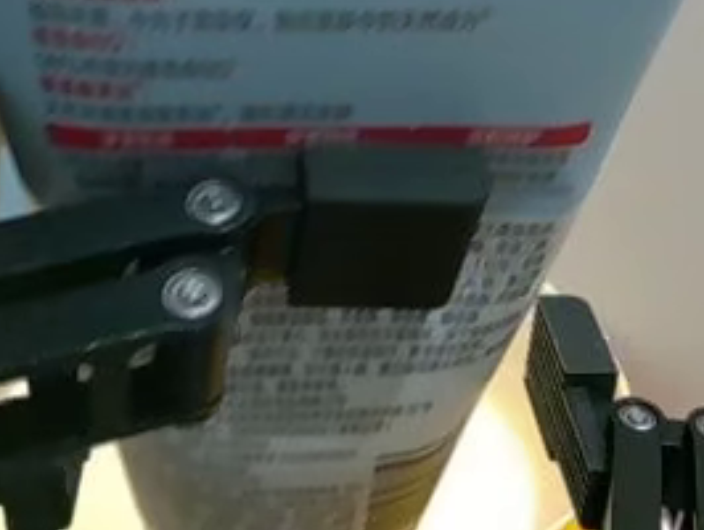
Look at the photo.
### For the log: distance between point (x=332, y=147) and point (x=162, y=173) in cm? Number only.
1.7

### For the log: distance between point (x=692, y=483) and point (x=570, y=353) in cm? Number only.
2.5

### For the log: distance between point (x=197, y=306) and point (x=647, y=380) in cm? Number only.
35.1

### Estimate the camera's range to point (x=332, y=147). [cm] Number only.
9.9

